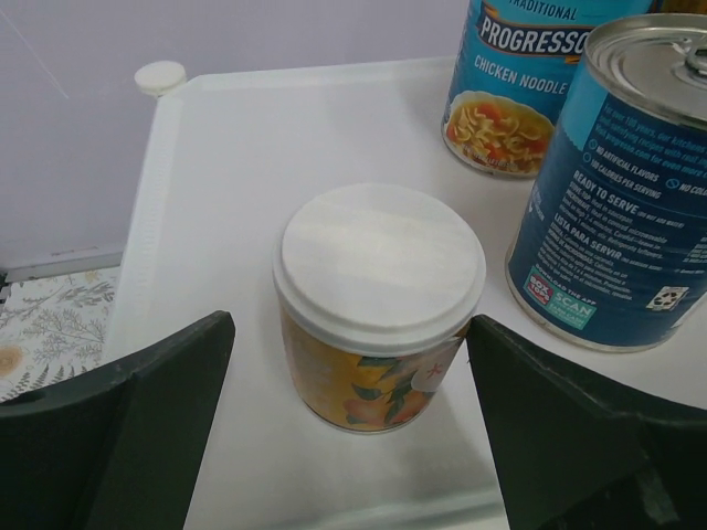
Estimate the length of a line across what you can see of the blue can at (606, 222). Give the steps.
True size ≈ 13.0 cm
Edges: (606, 24), (606, 350)
Size in the image = 350 - 24 = 326 px
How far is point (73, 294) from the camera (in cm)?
57.2
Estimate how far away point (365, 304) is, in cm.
11.7
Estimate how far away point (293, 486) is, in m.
0.153
